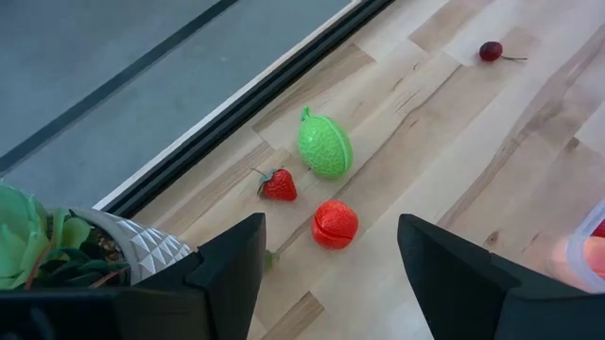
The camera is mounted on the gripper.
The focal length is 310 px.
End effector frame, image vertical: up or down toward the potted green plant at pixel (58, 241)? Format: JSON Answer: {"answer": "down"}
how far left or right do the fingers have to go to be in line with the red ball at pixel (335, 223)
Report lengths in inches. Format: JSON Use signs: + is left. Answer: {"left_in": -0.6}
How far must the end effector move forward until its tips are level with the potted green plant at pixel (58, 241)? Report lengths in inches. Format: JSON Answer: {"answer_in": 1.9}
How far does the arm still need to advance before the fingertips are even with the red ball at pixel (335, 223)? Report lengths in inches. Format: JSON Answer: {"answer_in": 5.7}
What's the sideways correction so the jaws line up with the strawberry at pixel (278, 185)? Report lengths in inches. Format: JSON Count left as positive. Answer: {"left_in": 1.5}
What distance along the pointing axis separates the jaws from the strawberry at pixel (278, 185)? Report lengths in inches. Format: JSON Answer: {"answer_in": 7.2}
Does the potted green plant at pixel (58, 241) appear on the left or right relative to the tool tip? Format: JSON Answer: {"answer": "left"}
